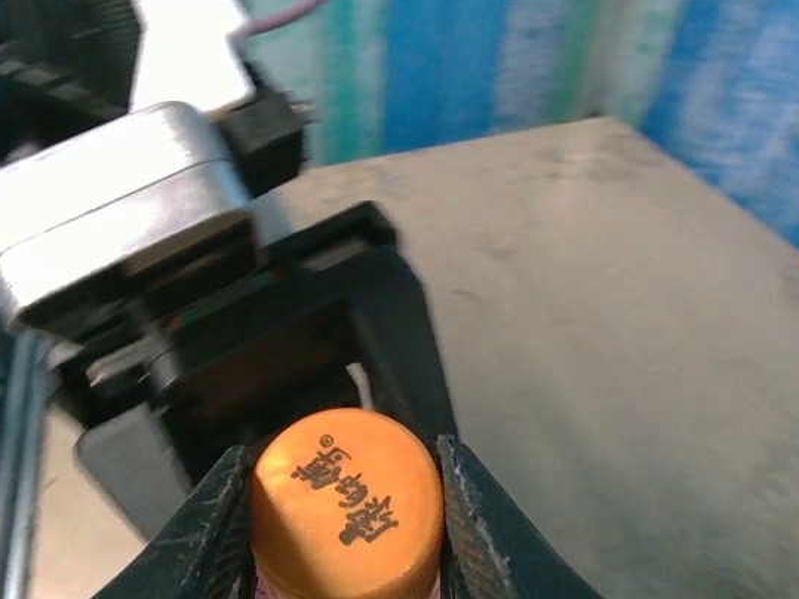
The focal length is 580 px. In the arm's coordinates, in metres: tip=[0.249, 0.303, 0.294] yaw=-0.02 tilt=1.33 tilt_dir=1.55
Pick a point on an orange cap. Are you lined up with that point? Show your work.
Orange cap: pixel (347, 503)
Going straight down, the gripper lands at: (348, 474)
Offset right in the image ≈ 0.000 m
Offset up in the image ≈ -0.012 m
Image right, in the arm's axes = (cos(yaw), sin(yaw)) = (cos(-0.02), sin(-0.02)) = (1.000, -0.020)
Image up, in the arm's axes = (-sin(yaw), cos(yaw)) = (0.020, 1.000)
Move = offset right × image right + offset up × image up = 0.000 × (1.000, -0.020) + (-0.012) × (0.020, 1.000) = (0.000, -0.012) m
New position = tip + move = (0.249, 0.303) + (0.000, -0.012) = (0.249, 0.291) m
Distance to move = √(0.000² + (-0.012)²) = 0.012 m
Lined up (within 0.02 m)? 0.012 < 0.02, so yes
